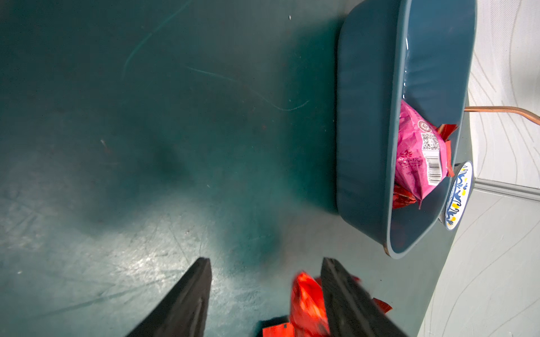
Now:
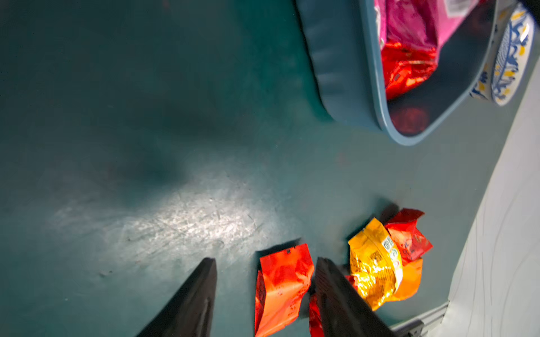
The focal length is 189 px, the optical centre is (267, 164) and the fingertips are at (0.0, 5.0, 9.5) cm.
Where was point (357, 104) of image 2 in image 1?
[369, 219]
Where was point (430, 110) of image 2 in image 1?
[409, 230]
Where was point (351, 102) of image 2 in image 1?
[365, 215]
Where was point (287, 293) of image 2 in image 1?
out of view
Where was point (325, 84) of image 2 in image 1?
[344, 188]
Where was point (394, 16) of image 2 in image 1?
[398, 169]
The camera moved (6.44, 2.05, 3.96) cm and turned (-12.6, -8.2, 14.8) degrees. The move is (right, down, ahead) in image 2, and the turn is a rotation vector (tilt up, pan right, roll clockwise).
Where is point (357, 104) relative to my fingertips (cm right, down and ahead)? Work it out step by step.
In image 1: (369, 219)
Lens distortion: small
Without the rotation = (369, 219) rotated by (12.6, 8.2, -14.8) degrees = (410, 146)
Shift in x = 410 - 357 = 53 px
Pixels from centre = 410 - 267 = 143 px
Depth = (focal length × move right - pixels from centre × move ahead) / shift = (189 × 6.44 - 143 × 3.96) / 53 = (1217.16 - 566.28) / 53 = 650.88 / 53 = 12.3 cm
Right of the camera ≈ 5.8 cm
Down from the camera ≈ -3.6 cm
Offset = (right, down, depth) - fingertips = (5.8, -3.6, 12.3) - (0.0, 5.0, 9.5) = (5.8, -8.6, 2.8) cm
If I closed now, would that point be between the fingertips? no
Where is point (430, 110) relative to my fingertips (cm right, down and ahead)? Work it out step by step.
In image 1: (409, 230)
Lens distortion: small, but non-square pixels can throw off triangulation
Depth ≈ 16.1 cm
Right of the camera ≈ 13.9 cm
Down from the camera ≈ -4.4 cm
Offset = (right, down, depth) - fingertips = (13.9, -4.4, 16.1) - (0.0, 5.0, 9.5) = (13.9, -9.4, 6.6) cm
If I closed now, would that point be between the fingertips? no
